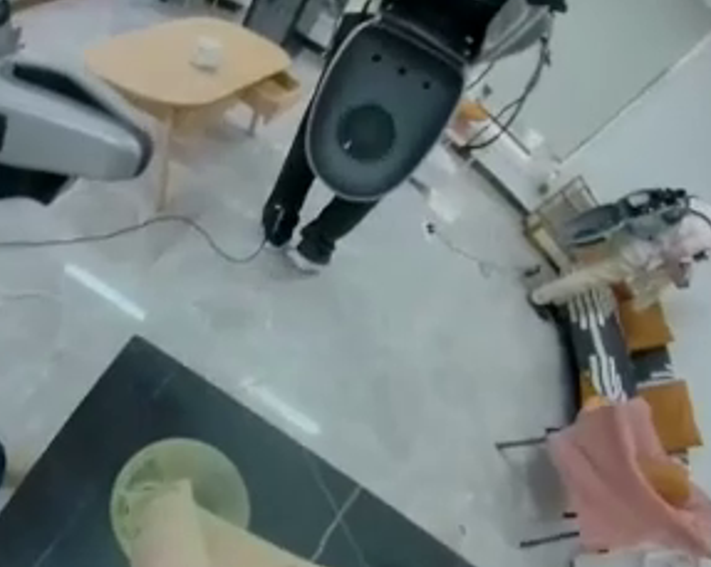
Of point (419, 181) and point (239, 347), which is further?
point (419, 181)

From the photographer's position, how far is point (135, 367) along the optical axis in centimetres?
28.1

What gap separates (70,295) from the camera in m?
0.963

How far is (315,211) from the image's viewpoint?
190.2cm

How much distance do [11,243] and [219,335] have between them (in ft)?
2.647

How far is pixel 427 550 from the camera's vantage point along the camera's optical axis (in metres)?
0.359

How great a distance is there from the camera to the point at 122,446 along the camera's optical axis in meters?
0.234

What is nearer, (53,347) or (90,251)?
(53,347)

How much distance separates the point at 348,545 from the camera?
1.005 feet

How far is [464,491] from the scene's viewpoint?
1534 millimetres

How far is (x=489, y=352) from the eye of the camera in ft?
7.174

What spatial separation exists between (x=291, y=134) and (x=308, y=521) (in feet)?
7.443

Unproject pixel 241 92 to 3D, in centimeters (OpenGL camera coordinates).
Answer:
(-37.5, 74.9, -142.2)

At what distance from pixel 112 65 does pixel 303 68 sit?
6.920ft

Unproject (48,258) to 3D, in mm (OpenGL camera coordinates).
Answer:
(-974, 155, -988)

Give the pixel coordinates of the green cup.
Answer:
(216, 479)

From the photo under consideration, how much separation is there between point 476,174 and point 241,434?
380.6 centimetres

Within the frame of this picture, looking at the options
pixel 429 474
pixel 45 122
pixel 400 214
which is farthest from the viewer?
pixel 400 214
